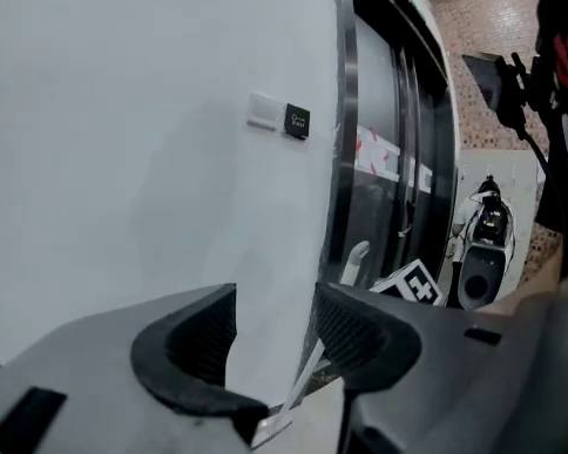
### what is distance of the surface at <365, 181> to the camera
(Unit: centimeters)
91.7 centimeters

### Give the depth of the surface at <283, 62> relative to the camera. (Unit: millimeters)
383 millimeters

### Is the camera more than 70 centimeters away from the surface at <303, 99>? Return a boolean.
false

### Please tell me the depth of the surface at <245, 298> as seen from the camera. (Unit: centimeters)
49.6 centimeters

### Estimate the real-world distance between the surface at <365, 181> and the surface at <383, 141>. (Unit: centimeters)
32.1 centimeters

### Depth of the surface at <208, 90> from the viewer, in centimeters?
31.5 centimeters

